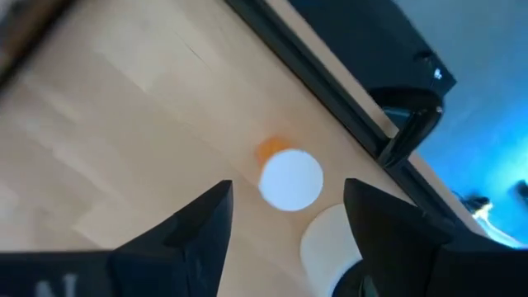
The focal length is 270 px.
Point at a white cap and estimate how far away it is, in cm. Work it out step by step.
Position in the image: (290, 185)
Endpoints: (277, 208), (305, 152)
Size in the image = sqrt((305 - 277)^2 + (208 - 152)^2) = 63 px
Real size ≈ 4.6 cm
Distance from the camera = focal length * real size / size in the image = 270 * 4.6 / 63 = 19.7 cm
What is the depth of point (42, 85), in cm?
22.0
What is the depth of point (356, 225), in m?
0.09
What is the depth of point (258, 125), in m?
0.25
